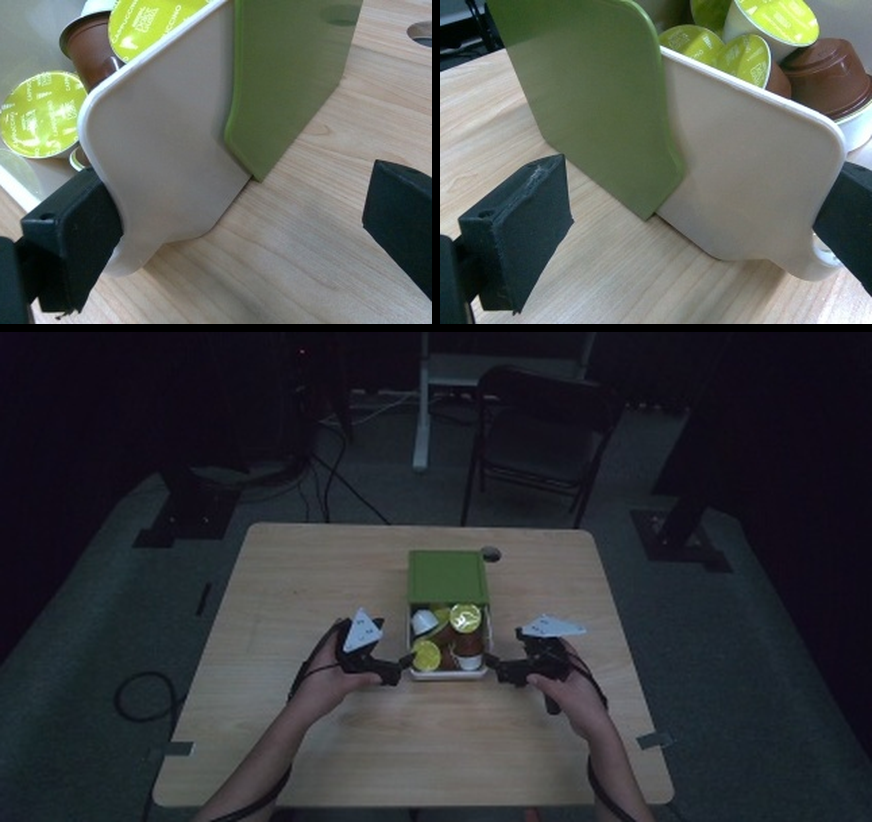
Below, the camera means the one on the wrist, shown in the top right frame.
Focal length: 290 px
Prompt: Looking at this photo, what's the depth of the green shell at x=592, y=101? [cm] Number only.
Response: 14.5

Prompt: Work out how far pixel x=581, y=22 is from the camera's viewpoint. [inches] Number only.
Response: 4.5

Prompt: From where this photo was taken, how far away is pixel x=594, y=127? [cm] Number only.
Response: 15.9

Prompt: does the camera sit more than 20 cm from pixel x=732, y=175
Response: no

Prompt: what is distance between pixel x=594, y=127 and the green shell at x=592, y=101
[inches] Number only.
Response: 0.7

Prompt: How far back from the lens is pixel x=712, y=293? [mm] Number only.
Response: 153

